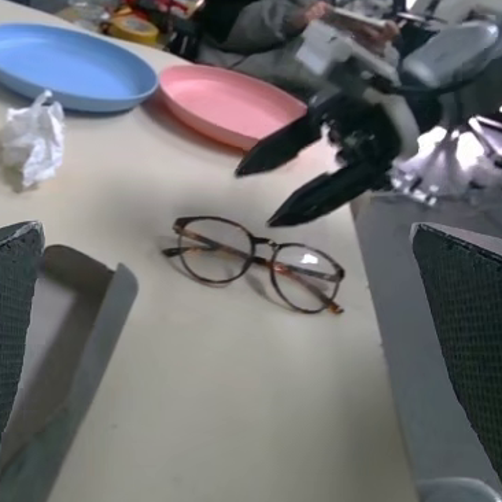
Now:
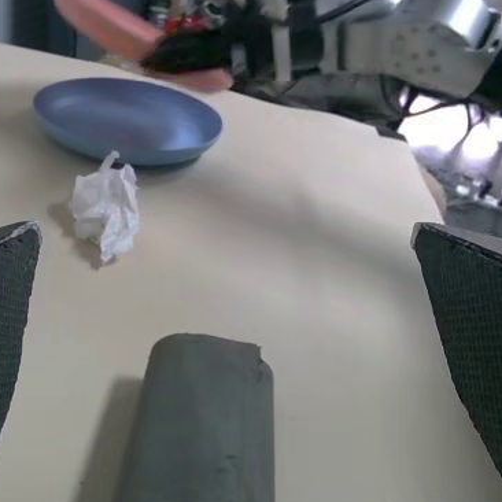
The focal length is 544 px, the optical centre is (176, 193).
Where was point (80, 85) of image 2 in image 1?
[23, 30]
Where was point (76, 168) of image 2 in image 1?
[9, 103]
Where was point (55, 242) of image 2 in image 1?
out of view
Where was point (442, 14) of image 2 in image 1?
moved
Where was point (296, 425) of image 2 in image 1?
[177, 334]
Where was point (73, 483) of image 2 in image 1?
out of view
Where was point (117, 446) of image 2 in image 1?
hidden
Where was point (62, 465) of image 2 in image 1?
out of view
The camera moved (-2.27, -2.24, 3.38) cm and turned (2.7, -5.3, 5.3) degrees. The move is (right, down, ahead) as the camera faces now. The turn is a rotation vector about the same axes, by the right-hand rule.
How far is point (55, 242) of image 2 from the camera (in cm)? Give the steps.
Match in image 1: out of view, so can't triangulate
Depth ≈ 36.7 cm
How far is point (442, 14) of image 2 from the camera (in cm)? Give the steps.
Match in image 1: it moved, so can't triangulate
Depth ≈ 37.2 cm
